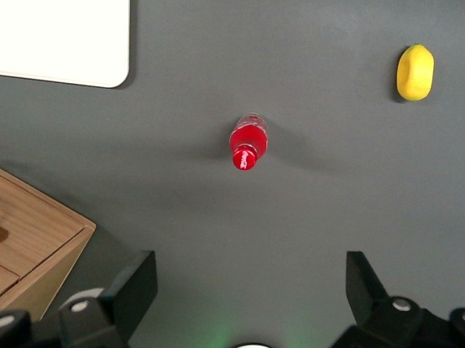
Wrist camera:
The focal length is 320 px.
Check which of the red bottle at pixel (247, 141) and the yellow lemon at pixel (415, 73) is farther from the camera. yellow lemon
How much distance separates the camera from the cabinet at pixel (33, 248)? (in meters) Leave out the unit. 0.477
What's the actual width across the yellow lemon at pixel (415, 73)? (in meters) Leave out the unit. 0.055
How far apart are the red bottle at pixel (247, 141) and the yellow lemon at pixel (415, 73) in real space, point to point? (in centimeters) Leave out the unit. 27.5
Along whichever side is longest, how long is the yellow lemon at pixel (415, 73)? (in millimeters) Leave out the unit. 86
